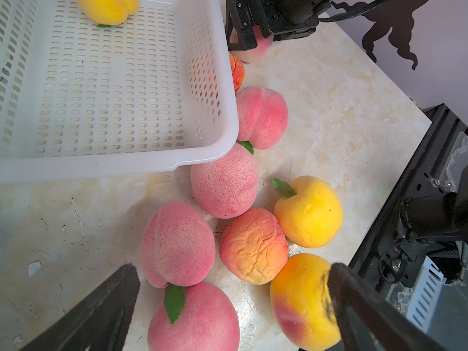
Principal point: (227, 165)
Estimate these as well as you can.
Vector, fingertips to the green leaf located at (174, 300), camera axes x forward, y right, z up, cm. (7.6, -4.7, -6.0)
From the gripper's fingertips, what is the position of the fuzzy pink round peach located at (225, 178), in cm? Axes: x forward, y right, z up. (11.0, -0.5, 3.4)
